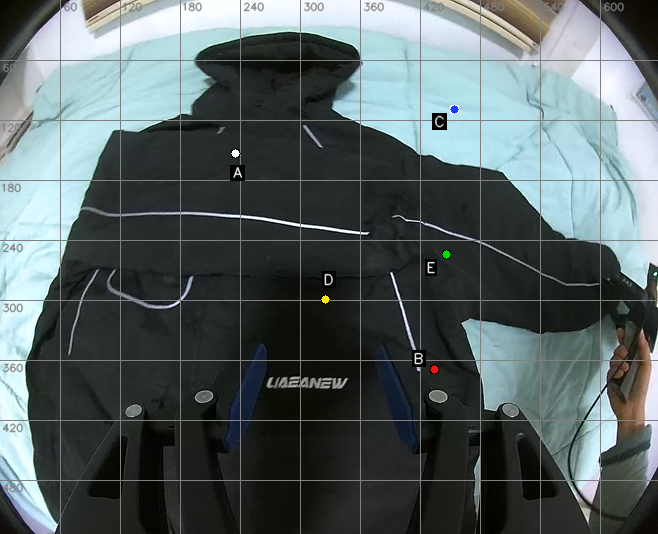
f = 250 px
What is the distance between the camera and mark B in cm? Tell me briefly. About 23.2 centimeters from the camera.
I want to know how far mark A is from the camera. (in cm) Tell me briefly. Estimated at 28.3 centimeters.
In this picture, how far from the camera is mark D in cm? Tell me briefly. Close to 24.6 centimeters.
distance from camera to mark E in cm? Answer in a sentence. It's roughly 26.8 centimeters from the lens.
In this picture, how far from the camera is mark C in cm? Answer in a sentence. I'd say 38.1 centimeters.
